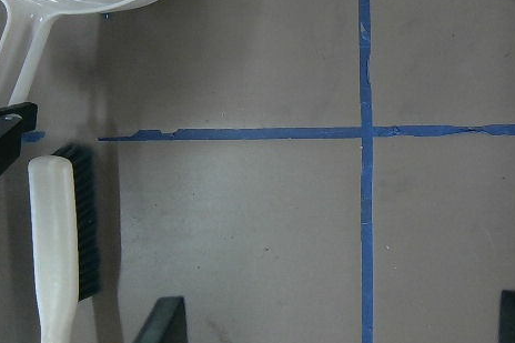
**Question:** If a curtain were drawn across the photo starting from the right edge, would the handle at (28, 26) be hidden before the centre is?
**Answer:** No.

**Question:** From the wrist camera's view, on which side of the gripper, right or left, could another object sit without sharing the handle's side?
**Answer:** Right.

